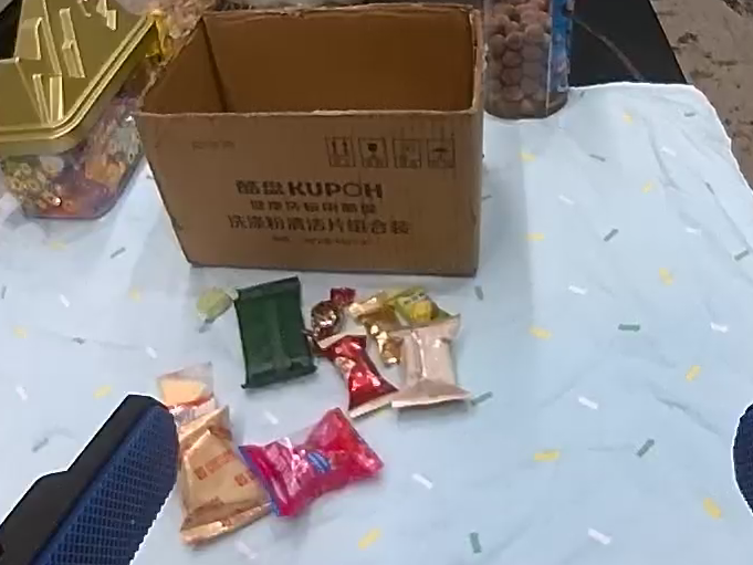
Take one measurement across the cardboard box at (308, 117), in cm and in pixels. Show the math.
Physical span: about 20.4 cm
Opposite edges: (306, 269), (311, 10)
Apparent span = sqrt((311 - 306)^2 + (269 - 10)^2) = 259 px
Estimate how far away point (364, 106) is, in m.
0.58
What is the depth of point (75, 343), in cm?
46.1
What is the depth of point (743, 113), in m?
1.30
